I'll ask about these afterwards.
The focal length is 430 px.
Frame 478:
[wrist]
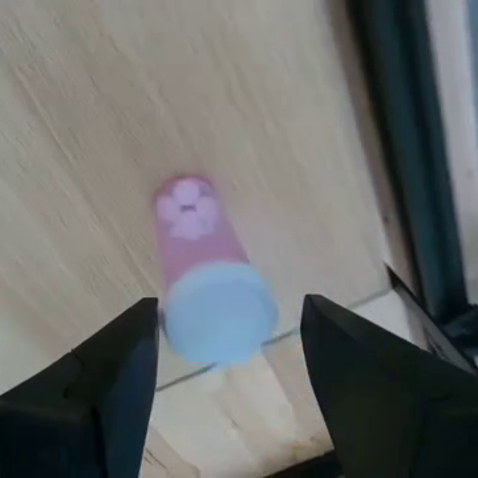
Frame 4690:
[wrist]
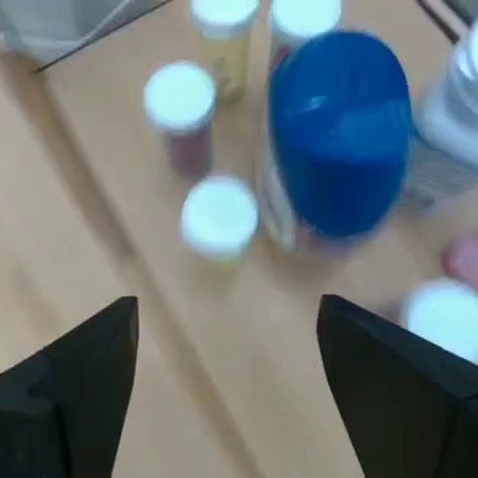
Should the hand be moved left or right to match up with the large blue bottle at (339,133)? right
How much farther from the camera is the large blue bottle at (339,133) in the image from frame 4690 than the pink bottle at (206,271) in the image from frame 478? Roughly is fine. 2 cm
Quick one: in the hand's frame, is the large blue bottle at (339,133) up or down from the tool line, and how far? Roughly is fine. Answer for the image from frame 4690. 4 cm up
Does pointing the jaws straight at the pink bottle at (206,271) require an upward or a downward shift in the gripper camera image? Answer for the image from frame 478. up
